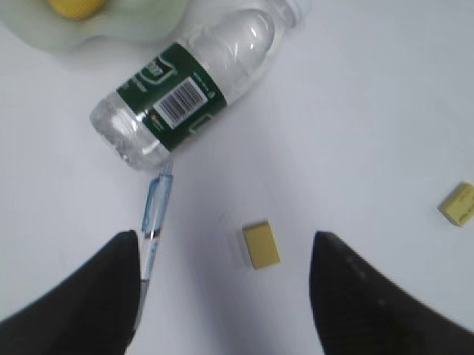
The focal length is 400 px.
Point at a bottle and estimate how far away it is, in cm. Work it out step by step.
Pixel: (163, 105)
Edge pixels: (182, 38), (235, 100)
Size in pixels = sqrt((235 - 182)^2 + (100 - 38)^2) = 82 px
Actual size ≈ 5.7 cm
Distance from the camera = focal length * actual size / size in pixels = 400 * 5.7 / 82 = 27.8 cm
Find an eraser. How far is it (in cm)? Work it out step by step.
Pixel: (260, 240)
Edge pixels: (255, 224), (267, 266)
Size in pixels = sqrt((267 - 255)^2 + (266 - 224)^2) = 44 px
Actual size ≈ 3.4 cm
Distance from the camera = focal length * actual size / size in pixels = 400 * 3.4 / 44 = 30.9 cm
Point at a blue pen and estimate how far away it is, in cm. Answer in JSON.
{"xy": [160, 188], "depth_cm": 31.3}
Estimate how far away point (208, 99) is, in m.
0.264
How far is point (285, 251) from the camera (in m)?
0.329
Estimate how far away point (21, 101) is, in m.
0.301
